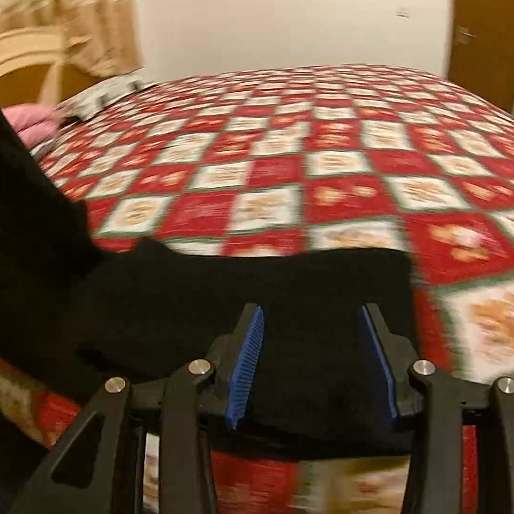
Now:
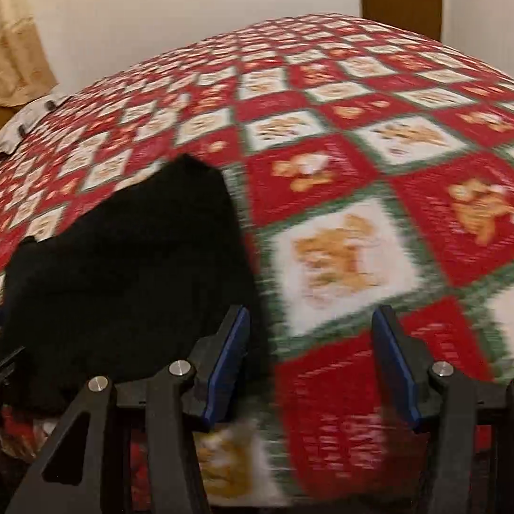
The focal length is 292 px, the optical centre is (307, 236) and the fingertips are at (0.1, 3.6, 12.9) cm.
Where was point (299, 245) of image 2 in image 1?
[471, 308]
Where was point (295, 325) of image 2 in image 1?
[474, 374]
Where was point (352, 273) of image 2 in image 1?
out of view
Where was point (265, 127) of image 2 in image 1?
[407, 186]
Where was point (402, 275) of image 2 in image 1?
out of view
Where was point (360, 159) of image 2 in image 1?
[505, 243]
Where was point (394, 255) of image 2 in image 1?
out of view
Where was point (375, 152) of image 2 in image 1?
out of view
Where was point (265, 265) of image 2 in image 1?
[446, 321]
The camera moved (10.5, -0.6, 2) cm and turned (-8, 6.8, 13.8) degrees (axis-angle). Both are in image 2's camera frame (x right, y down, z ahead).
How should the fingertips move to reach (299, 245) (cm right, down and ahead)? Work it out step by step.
Match in image 1: (471, 308)
Lens distortion: too large to triangulate
Depth ≈ 17.6 cm
Right of the camera = (x - centre x) * depth / focal length = (299 - 307) * 17.6 / 292 = -0.5 cm
Down from the camera = (y - centre y) * depth / focal length = (245 - 236) * 17.6 / 292 = 0.5 cm
From the fingertips = (right, down, depth) - fingertips = (-0.5, 0.5, 17.6) - (0.1, 3.6, 12.9) = (-0.6, -3.1, 4.7) cm
Between the fingers? no
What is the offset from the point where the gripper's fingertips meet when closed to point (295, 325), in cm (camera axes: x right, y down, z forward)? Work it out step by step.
Match in image 1: (474, 374)
Lens distortion: too large to triangulate
Depth ≈ 14.1 cm
Right of the camera = (x - centre x) * depth / focal length = (295 - 307) * 14.1 / 292 = -0.6 cm
Down from the camera = (y - centre y) * depth / focal length = (325 - 236) * 14.1 / 292 = 4.3 cm
From the fingertips = (right, down, depth) - fingertips = (-0.6, 4.3, 14.1) - (0.1, 3.6, 12.9) = (-0.7, 0.7, 1.2) cm
Between the fingers? maybe
